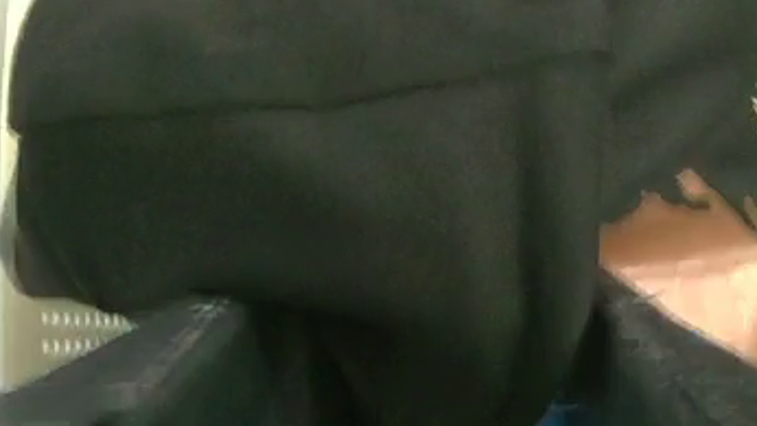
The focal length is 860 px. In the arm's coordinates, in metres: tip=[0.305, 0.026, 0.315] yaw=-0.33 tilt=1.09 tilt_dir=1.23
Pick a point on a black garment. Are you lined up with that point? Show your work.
Black garment: pixel (370, 127)
Where the gripper would land, going straight down: (420, 269)
Gap right in the image ≈ -0.008 m
Gap up in the image ≈ 0.016 m
Image right, in the arm's axes = (cos(yaw), sin(yaw)) = (cos(-0.33), sin(-0.33)) = (0.946, -0.324)
Image up, in the arm's axes = (-sin(yaw), cos(yaw)) = (0.324, 0.946)
Move = gap right × image right + gap up × image up = -0.008 × (0.946, -0.324) + 0.016 × (0.324, 0.946) = (-0.002, 0.018) m
Goal = tip + move = (0.305, 0.026) + (-0.002, 0.018) = (0.303, 0.044) m
Distance to move = √((-0.002)² + 0.018²) = 0.018 m
Lined up (within 0.02 m)? 0.018 < 0.02, so yes
